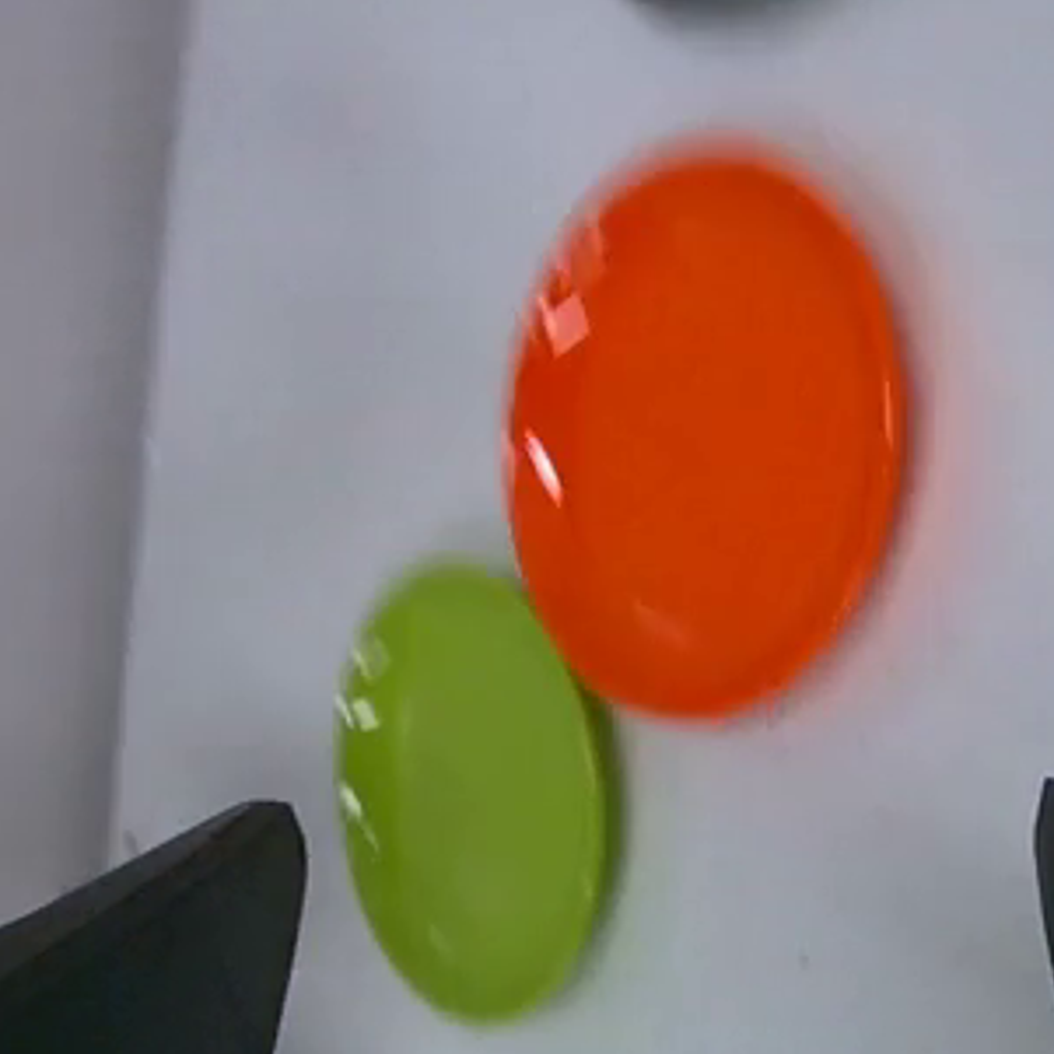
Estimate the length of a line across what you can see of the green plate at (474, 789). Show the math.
Physical span ≈ 14.5 cm
Edges: (472, 569), (472, 1017)
Span in the image = 1017 − 569 = 448 px
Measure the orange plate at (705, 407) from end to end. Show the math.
Physical span ≈ 14.6 cm
Edges: (707, 145), (707, 716)
Span in the image = 716 − 145 = 571 px
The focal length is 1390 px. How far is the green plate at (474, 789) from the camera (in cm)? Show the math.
Distance = focal length × physical span ÷ span in the image = 1390 × 14.5 ÷ 448 = 45.0 cm
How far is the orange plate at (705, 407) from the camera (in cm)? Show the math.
Distance = focal length × physical span ÷ span in the image = 1390 × 14.6 ÷ 571 = 35.5 cm
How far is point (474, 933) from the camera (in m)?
0.453
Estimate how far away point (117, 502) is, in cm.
69.7
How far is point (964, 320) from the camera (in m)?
0.313
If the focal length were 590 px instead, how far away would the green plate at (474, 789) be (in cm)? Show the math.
Distance = focal length × physical span ÷ span in the image = 590 × 14.5 ÷ 448 = 19.1 cm
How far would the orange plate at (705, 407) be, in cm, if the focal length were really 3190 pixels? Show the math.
Distance = focal length × physical span ÷ span in the image = 3190 × 14.6 ÷ 571 = 81.6 cm
